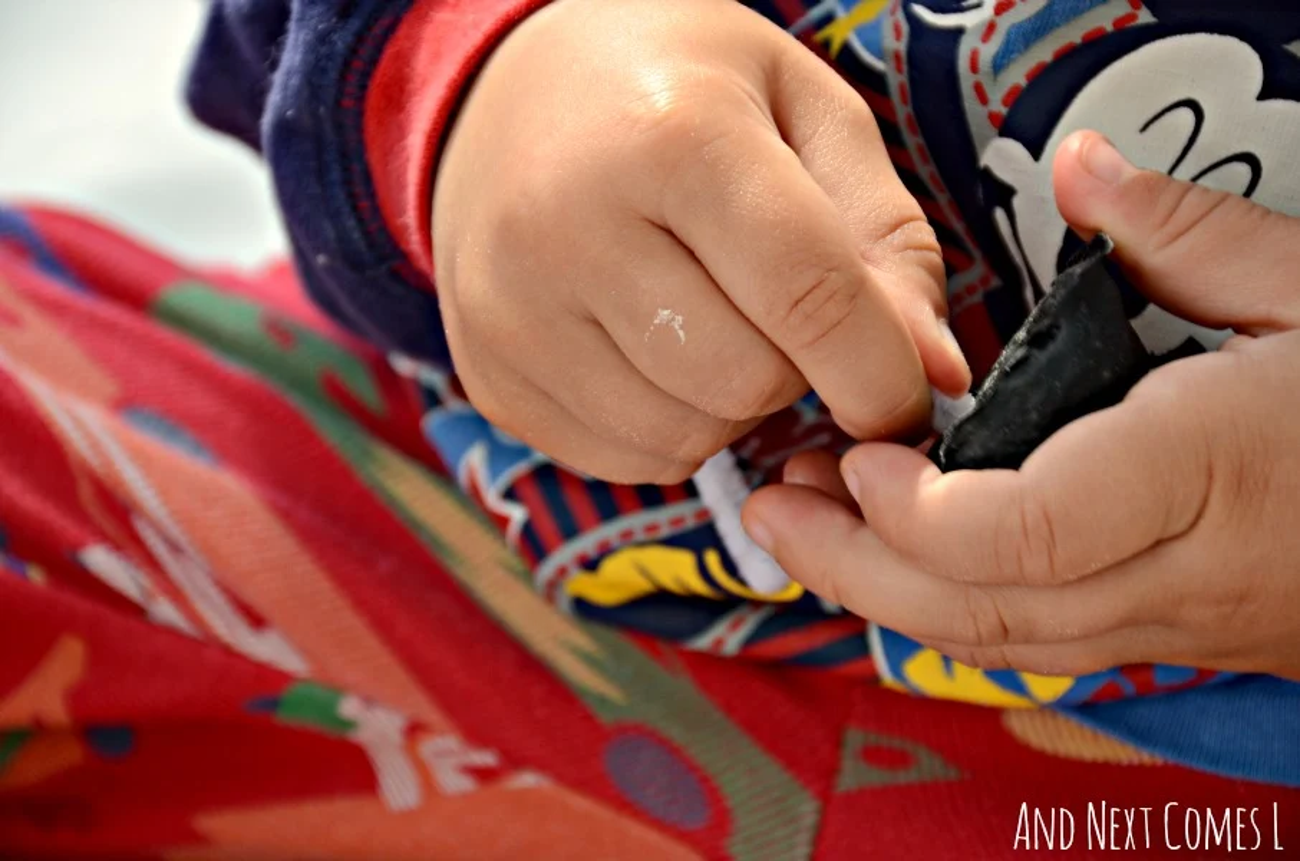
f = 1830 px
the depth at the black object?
208 millimetres or so.
